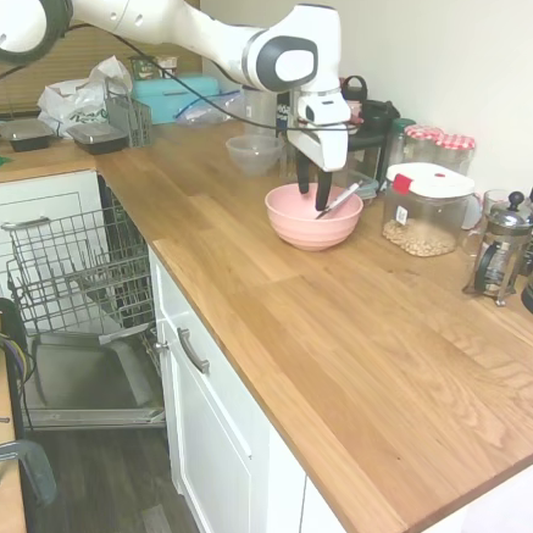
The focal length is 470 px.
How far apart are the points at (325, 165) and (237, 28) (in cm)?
27.7
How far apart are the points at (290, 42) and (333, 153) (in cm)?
18.9
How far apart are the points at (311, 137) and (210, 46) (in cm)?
23.3
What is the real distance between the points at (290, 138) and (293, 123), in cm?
3.2
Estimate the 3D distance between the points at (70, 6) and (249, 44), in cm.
29.4
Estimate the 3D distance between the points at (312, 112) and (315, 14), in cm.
14.8
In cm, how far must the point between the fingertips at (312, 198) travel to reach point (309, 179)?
4.7
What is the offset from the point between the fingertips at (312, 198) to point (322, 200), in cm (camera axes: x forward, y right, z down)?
-5.0, 1.1, 1.1
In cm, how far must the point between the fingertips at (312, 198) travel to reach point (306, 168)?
6.2
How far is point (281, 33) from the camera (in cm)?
72.0
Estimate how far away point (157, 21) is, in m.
0.617
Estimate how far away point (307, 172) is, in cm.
95.3
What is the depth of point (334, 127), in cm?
78.2
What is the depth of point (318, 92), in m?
0.791
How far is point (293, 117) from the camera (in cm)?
91.9
